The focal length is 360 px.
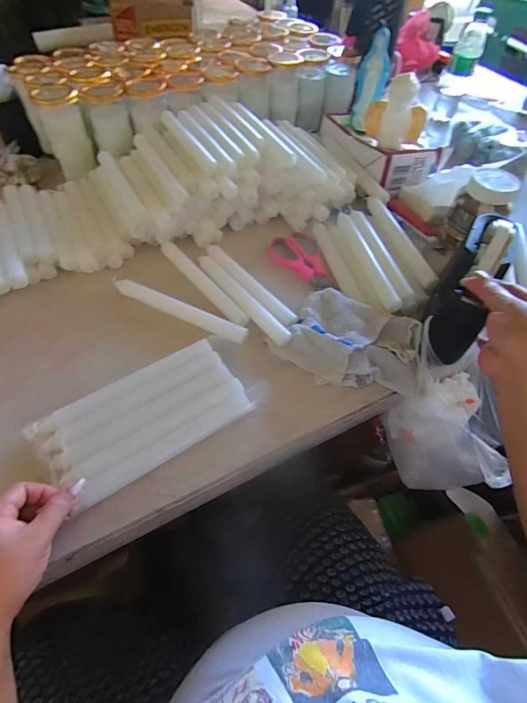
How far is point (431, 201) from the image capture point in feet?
1.997

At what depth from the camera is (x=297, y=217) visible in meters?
0.615

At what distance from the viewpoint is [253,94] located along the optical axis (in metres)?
0.729

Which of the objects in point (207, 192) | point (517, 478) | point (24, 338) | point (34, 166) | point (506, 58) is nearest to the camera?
point (517, 478)

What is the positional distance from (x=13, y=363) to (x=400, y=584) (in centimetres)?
53.5

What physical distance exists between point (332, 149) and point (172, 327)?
49.3 centimetres

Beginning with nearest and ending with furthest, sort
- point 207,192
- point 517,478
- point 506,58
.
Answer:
point 517,478 → point 207,192 → point 506,58

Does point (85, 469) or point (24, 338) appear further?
point (24, 338)

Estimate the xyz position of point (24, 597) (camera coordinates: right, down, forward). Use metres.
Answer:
(-0.181, 0.186, 0.276)

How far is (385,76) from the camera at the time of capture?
2.203 ft

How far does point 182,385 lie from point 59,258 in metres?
0.281

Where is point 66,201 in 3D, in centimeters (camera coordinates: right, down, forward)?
(-32.3, -24.5, 59.6)

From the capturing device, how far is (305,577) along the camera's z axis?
0.440m

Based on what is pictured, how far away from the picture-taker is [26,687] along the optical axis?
417mm

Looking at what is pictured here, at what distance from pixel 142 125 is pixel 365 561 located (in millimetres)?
768

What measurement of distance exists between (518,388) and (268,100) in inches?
28.39

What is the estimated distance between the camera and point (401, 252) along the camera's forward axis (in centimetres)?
55.1

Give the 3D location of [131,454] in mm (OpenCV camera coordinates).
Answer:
(-135, 106, 372)

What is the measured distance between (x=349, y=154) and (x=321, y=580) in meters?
0.693

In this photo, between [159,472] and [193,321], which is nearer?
[159,472]

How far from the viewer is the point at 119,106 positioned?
25.62 inches

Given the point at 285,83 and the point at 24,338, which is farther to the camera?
the point at 285,83

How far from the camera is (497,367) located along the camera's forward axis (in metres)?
0.343
